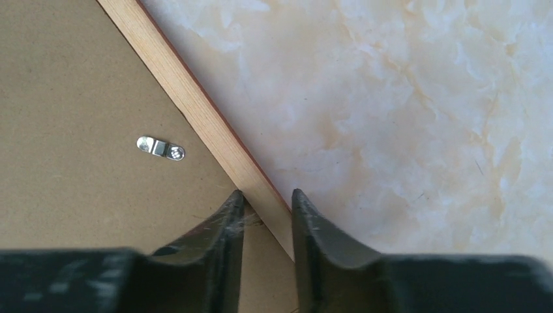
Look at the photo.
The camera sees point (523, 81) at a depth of 0.163 m.
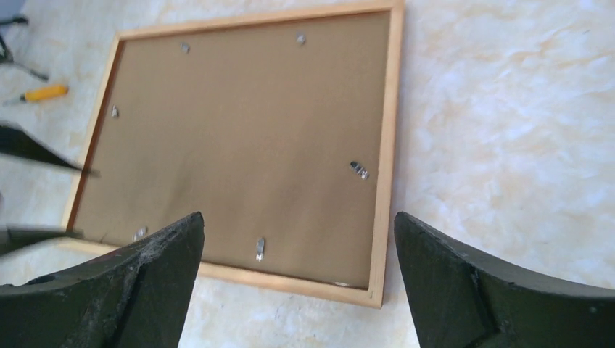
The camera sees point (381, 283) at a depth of 0.289 m.
